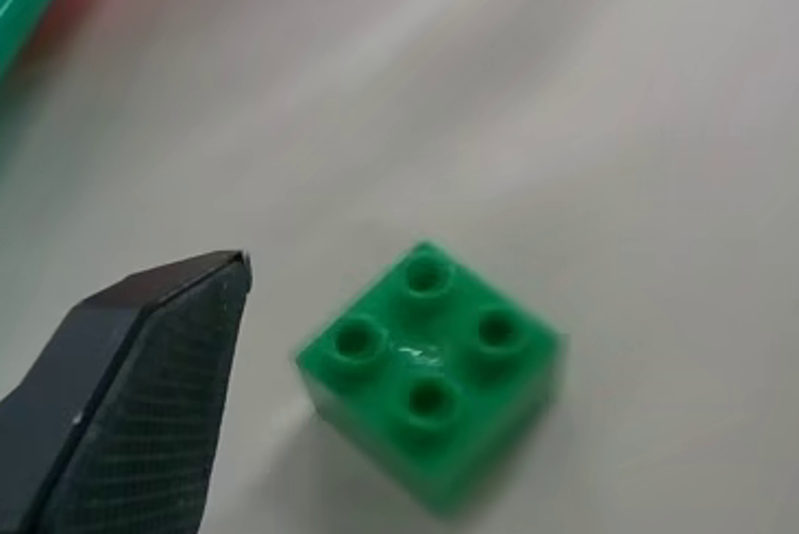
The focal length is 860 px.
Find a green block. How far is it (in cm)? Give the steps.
Pixel: (429, 371)
Edges: (355, 301), (512, 439)
Size in the image = √((512 - 355)² + (439 - 301)²) = 209 px
Physical size ≈ 3.6 cm
Depth = focal length × physical size / size in the image = 860 × 3.6 / 209 = 14.8 cm
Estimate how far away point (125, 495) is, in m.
0.067
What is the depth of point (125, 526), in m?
0.067
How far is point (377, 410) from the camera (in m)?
0.137
